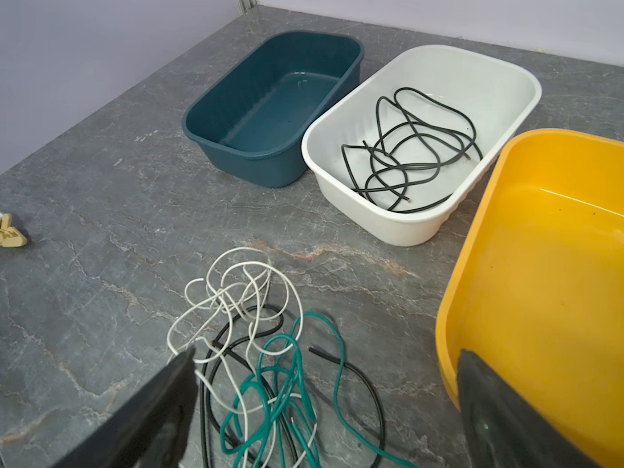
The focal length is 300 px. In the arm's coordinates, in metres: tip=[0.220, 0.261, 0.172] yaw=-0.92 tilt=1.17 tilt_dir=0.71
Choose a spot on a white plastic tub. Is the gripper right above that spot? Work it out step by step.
White plastic tub: pixel (470, 80)
Where the gripper would land: (357, 423)
Offset right in the picture ≈ 0.169 m
Offset up in the picture ≈ 0.320 m
Picture right, in the arm's axes = (cos(yaw), sin(yaw)) = (cos(-0.92), sin(-0.92)) = (0.606, -0.796)
Picture up, in the arm's axes = (-sin(yaw), cos(yaw)) = (0.796, 0.606)
Move = offset right · picture right + offset up · picture up = 0.169 · (0.606, -0.796) + 0.320 · (0.796, 0.606) = (0.357, 0.059) m
Goal = tip + move = (0.220, 0.261) + (0.357, 0.059) = (0.577, 0.320) m
Length of the move = √(0.357² + 0.059²) = 0.362 m
Lined up (within 0.02 m)? 0.362 ≥ 0.02, so no
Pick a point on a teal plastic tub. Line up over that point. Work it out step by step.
Teal plastic tub: pixel (250, 117)
Where the gripper would land: (357, 423)
Offset right in the picture ≈ -0.129 m
Offset up in the picture ≈ 0.355 m
Picture right, in the arm's axes = (cos(yaw), sin(yaw)) = (cos(-0.92), sin(-0.92)) = (0.606, -0.796)
Picture up, in the arm's axes = (-sin(yaw), cos(yaw)) = (0.796, 0.606)
Move = offset right · picture right + offset up · picture up = -0.129 · (0.606, -0.796) + 0.355 · (0.796, 0.606) = (0.204, 0.318) m
Goal = tip + move = (0.220, 0.261) + (0.204, 0.318) = (0.424, 0.579) m
Length of the move = √(0.204² + 0.318²) = 0.378 m
Lined up before moving (within 0.02 m)? 0.378 ≥ 0.02, so no
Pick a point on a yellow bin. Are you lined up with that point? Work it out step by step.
Yellow bin: pixel (595, 298)
Where the gripper would land: (357, 423)
Offset right in the picture ≈ 0.196 m
Offset up in the picture ≈ 0.073 m
Picture right, in the arm's axes = (cos(yaw), sin(yaw)) = (cos(-0.92), sin(-0.92)) = (0.606, -0.796)
Picture up, in the arm's axes = (-sin(yaw), cos(yaw)) = (0.796, 0.606)
Move = offset right · picture right + offset up · picture up = 0.196 · (0.606, -0.796) + 0.073 · (0.796, 0.606) = (0.177, -0.112) m
Goal = tip + move = (0.220, 0.261) + (0.177, -0.112) = (0.397, 0.149) m
Length of the move = √(0.177² + (-0.112)²) = 0.209 m
Lined up (within 0.02 m)? 0.209 ≥ 0.02, so no
